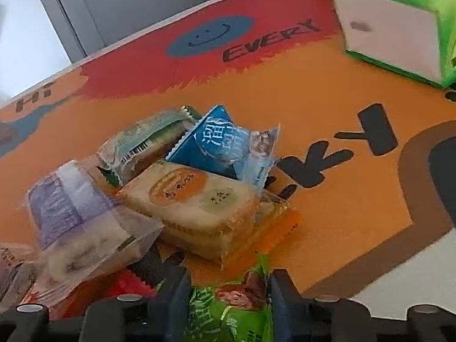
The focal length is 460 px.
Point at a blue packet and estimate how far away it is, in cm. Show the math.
Location: (216, 147)
Edges: (189, 131), (275, 157)
Size in the image = sqrt((275 - 189)^2 + (157 - 131)^2) = 90 px
True size ≈ 4.9 cm
Depth = focal length * true size / size in the image = 460 * 4.9 / 90 = 25.0 cm
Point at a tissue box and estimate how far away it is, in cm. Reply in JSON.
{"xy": [428, 25], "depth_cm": 23.8}
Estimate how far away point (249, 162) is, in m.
0.231
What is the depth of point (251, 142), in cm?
24.0
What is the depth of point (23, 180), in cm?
34.8
